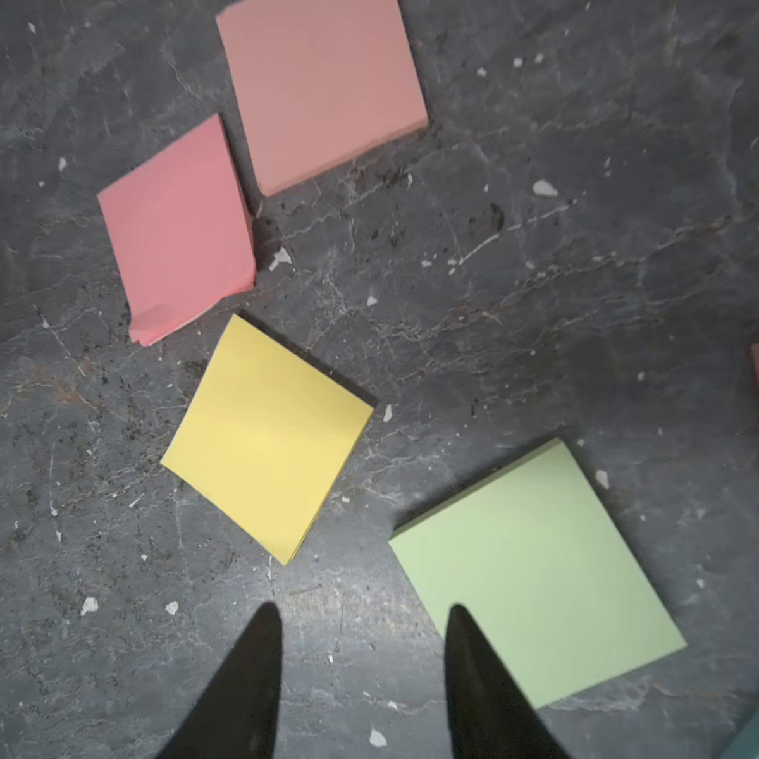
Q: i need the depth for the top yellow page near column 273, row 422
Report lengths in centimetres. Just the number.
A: 19.5
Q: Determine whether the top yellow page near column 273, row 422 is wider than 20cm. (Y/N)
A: N
